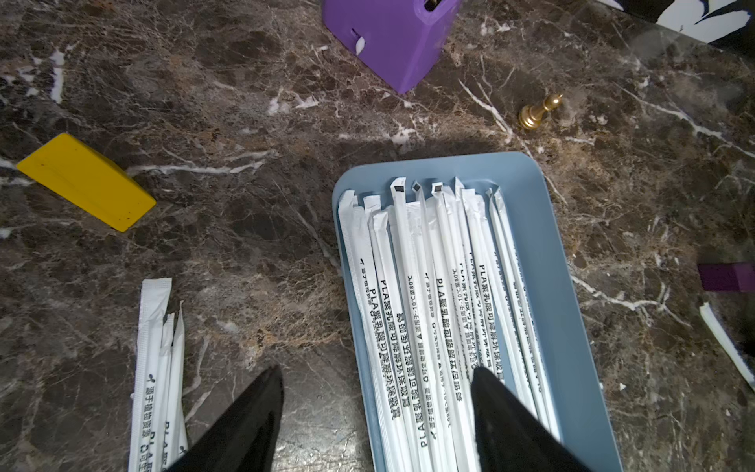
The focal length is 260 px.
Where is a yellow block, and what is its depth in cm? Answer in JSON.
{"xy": [85, 185], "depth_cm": 16.3}
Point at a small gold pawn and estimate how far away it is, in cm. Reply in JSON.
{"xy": [539, 111], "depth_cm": 27.4}
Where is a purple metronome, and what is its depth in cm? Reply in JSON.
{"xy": [392, 36], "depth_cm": 21.7}
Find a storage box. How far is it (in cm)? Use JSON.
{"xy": [543, 252], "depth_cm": 23.5}
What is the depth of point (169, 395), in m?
0.17
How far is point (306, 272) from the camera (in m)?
0.21
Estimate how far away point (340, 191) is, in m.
0.20
